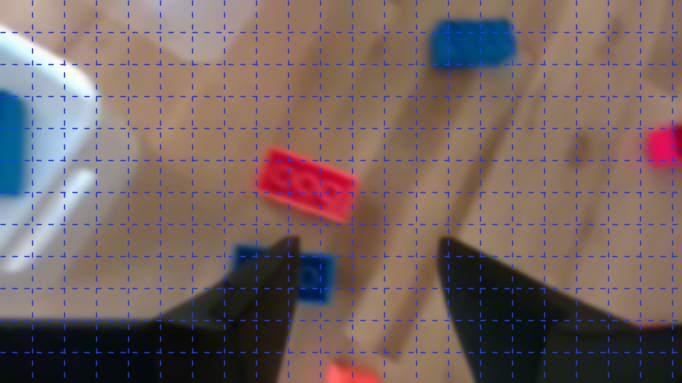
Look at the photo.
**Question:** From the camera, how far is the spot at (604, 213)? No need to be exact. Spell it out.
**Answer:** Twenty-nine centimetres.

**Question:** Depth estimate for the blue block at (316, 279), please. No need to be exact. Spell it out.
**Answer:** Twenty-two centimetres.

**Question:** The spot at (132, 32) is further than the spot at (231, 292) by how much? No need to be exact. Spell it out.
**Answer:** Eighteen centimetres.

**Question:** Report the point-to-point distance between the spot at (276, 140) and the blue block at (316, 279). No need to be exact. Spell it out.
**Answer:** Ten centimetres.

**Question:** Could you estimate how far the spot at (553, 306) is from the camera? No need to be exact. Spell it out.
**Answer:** Seven centimetres.

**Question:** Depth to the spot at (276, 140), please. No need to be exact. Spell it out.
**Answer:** Twenty-five centimetres.

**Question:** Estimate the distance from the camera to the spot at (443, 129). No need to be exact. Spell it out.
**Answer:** Twenty-eight centimetres.

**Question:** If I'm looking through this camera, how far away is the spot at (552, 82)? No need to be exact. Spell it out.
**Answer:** Thirty centimetres.

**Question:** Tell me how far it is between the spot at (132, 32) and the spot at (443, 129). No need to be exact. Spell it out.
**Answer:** Twenty-four centimetres.

